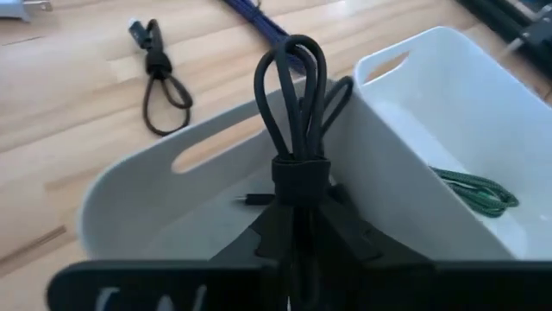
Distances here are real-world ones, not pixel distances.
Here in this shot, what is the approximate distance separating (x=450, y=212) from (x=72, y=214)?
0.671 feet

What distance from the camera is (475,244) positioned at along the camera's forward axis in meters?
0.135

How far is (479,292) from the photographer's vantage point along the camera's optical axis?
36 mm

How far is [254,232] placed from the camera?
0.072m

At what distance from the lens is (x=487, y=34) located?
0.420 meters

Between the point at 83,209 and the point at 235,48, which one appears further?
the point at 235,48

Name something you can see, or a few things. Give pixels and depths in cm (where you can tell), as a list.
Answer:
- green cable (483,190)
- black strap (301,173): 9.2 cm

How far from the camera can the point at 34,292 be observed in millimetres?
138

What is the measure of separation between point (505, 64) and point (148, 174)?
0.487 meters

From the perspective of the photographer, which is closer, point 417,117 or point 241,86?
point 241,86

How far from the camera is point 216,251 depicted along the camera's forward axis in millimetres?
165

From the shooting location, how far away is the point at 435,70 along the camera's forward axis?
0.788 ft

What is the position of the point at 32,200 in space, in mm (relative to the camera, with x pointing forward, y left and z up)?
(156, 139, -24)

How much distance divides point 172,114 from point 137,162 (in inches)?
4.49

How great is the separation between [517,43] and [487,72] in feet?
0.934

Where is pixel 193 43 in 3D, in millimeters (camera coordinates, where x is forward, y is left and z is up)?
(248, 76, 102)

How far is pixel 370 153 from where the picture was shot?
15.8cm

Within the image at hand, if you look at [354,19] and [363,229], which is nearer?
[363,229]
